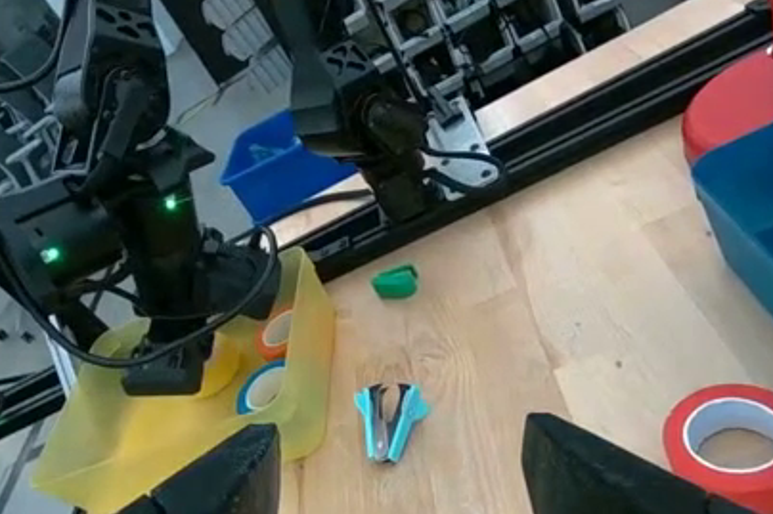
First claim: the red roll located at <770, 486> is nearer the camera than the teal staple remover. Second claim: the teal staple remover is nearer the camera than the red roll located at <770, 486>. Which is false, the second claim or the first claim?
The second claim.
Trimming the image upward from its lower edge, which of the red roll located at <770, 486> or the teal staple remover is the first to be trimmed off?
The red roll.
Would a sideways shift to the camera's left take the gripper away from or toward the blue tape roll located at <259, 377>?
Toward.
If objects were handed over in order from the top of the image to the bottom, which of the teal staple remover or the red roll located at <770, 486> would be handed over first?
The teal staple remover.
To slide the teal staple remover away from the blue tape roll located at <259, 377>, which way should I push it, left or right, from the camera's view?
Right.
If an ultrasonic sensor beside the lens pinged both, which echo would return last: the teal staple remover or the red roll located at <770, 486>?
The teal staple remover.
